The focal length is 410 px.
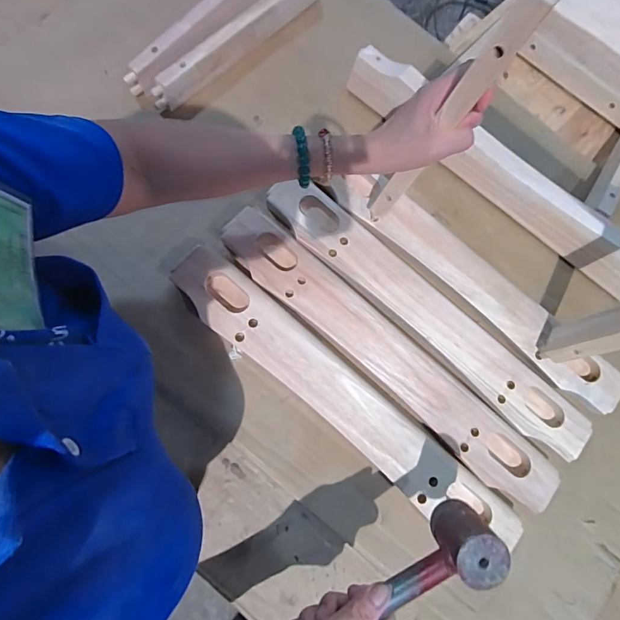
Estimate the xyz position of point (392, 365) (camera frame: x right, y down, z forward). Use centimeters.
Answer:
(9.9, 6.5, 48.6)

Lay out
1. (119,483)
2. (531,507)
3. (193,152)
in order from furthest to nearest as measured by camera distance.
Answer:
(531,507)
(193,152)
(119,483)

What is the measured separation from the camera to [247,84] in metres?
0.583

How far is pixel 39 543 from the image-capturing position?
198mm

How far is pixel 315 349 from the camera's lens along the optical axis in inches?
18.95

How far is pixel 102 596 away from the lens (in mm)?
219

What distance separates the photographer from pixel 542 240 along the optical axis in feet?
1.813

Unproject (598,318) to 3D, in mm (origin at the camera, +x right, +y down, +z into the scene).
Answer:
(312, 9, 433)

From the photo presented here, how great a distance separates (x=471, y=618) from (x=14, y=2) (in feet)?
3.180

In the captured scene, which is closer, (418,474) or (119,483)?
(119,483)

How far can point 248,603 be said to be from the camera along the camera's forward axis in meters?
0.453

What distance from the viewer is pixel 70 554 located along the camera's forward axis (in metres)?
0.210

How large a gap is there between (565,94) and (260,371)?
2.223ft

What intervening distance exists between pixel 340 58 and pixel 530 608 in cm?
76.8

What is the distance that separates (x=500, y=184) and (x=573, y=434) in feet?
1.071

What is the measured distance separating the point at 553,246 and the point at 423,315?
0.221 meters

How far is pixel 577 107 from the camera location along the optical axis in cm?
66.0

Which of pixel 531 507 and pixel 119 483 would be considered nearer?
pixel 119 483

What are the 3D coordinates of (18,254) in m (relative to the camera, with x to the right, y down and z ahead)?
(-0.176, -0.034, 0.256)

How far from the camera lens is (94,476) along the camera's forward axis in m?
0.234

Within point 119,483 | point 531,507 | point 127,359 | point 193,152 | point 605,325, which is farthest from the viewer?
point 531,507

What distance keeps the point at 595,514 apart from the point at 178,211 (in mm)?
641

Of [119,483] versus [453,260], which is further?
[453,260]
